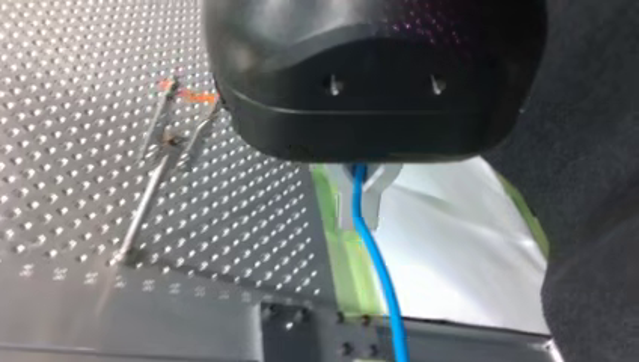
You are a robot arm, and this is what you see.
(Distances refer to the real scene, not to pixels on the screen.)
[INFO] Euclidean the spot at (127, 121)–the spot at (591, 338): 59 cm
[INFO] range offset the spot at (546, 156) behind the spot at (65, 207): 44 cm
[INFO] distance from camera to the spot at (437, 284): 54 cm
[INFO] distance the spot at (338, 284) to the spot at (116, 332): 21 cm
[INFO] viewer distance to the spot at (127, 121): 45 cm
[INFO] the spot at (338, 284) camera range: 45 cm
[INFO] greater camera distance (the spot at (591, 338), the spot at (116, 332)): The spot at (591, 338)
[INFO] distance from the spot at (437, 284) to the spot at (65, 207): 39 cm
